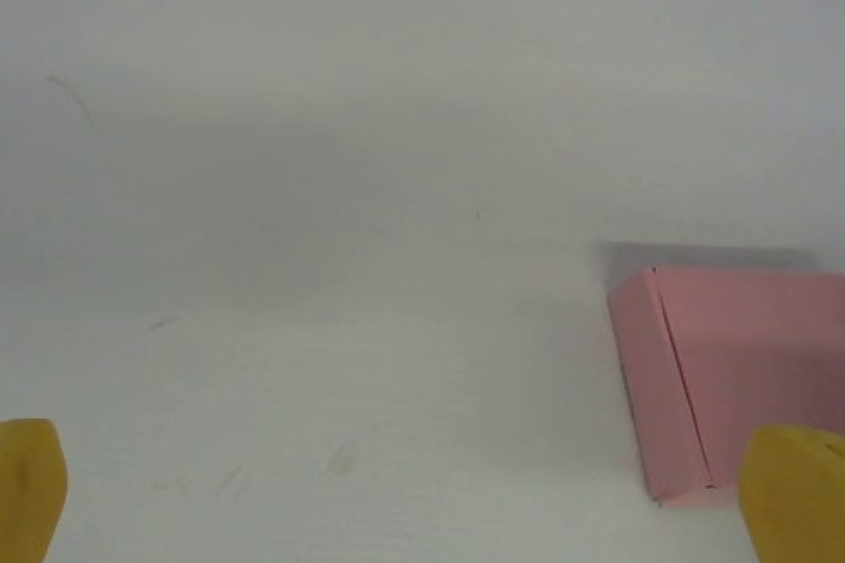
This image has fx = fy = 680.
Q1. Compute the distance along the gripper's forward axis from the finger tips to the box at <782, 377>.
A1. 16.3 cm along the approach axis.

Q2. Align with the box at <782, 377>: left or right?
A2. I'd say right.

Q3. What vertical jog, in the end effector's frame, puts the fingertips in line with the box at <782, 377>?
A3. It's 12.4 cm down in the gripper's frame.

